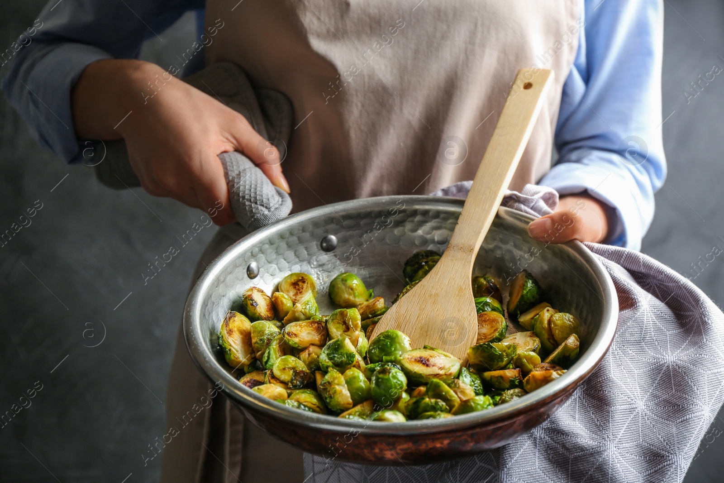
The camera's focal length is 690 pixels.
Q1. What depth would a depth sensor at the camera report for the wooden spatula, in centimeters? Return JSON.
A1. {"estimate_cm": 44.6}

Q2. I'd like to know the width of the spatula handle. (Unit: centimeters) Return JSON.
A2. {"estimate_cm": 2.2}

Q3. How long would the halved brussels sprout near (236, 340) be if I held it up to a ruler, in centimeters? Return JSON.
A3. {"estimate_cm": 3.5}

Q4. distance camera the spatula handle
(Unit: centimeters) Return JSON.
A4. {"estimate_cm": 46.5}

